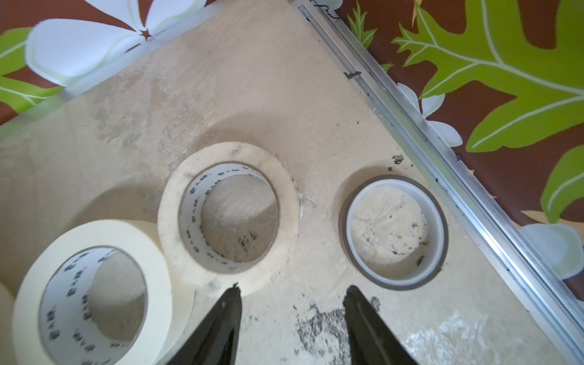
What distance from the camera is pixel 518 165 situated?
7.92 inches

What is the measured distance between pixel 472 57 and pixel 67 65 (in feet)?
1.399

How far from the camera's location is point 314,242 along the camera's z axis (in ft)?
0.629

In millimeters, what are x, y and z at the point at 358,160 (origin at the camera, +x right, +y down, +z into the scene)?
(68, -20, 206)

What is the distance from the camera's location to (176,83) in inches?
8.91

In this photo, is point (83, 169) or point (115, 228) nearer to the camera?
point (115, 228)

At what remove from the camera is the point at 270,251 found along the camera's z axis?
156 millimetres

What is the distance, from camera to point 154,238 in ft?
0.534

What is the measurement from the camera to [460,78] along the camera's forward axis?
0.205 m

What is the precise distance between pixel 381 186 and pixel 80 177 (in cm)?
30.1

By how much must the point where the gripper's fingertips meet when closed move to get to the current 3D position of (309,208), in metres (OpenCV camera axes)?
(0.018, -0.027, 0.103)

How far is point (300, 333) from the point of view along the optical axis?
177 millimetres

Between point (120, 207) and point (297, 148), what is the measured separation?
0.182m

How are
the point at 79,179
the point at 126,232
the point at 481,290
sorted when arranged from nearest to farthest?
the point at 126,232 → the point at 481,290 → the point at 79,179

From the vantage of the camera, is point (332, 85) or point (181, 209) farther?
point (332, 85)

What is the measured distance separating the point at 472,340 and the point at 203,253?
23.9 centimetres

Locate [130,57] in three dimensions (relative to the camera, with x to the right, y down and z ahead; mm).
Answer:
(-197, -144, 252)

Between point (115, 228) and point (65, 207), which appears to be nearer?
point (115, 228)

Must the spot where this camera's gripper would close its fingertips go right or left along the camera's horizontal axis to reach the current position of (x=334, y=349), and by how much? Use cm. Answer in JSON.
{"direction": "right", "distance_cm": 3.7}

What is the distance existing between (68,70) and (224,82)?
18.9cm

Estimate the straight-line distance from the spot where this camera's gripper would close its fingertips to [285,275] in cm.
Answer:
9.6

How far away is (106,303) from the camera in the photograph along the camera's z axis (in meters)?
0.183

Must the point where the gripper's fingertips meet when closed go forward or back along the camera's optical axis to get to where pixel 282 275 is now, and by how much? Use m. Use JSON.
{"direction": "forward", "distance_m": 0.092}

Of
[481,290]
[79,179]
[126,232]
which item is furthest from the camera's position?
[79,179]

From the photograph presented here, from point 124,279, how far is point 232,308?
0.546 ft

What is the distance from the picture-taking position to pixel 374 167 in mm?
204

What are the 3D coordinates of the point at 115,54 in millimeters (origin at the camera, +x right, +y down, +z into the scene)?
(-218, -148, 255)
